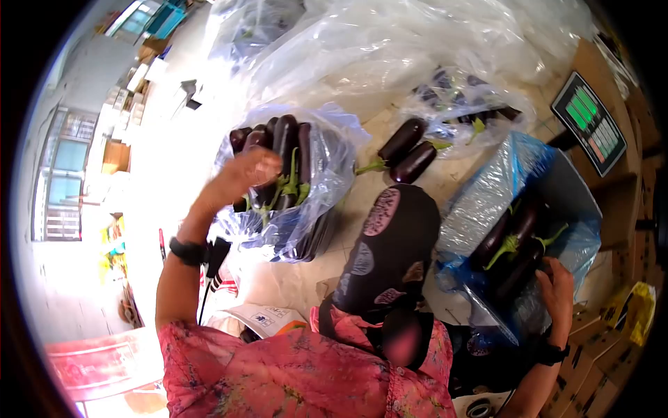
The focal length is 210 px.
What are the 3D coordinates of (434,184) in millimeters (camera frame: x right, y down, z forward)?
(299, -103, 655)

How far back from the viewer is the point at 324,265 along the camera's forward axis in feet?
2.742

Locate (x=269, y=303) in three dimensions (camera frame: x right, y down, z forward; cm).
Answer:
(-30.6, 36.2, 79.4)

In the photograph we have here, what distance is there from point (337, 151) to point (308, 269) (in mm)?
497

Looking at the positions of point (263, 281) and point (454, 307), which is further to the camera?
point (263, 281)

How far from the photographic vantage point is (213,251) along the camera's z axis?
295 mm

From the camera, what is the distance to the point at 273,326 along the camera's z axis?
0.639m

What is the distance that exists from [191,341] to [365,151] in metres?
0.705

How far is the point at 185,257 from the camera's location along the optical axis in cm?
23.9

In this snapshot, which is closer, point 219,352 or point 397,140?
point 219,352

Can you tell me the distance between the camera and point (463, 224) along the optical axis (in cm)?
33.9

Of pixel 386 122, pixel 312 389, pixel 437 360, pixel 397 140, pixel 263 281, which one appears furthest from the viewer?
pixel 263 281

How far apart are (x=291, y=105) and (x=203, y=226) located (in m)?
0.449

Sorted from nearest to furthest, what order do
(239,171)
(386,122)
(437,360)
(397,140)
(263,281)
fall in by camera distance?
(239,171), (437,360), (397,140), (386,122), (263,281)

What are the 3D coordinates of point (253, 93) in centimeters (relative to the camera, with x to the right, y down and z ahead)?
(-25.6, -34.8, 50.0)

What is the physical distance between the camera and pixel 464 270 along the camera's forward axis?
0.338 meters

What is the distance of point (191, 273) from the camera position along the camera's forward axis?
0.254 metres

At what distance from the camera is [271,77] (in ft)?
1.543

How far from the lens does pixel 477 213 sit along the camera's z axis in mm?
333

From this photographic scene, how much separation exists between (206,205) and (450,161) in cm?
69.7

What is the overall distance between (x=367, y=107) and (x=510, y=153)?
51.3 centimetres

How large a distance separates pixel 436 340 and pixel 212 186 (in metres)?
0.491

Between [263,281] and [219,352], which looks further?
[263,281]
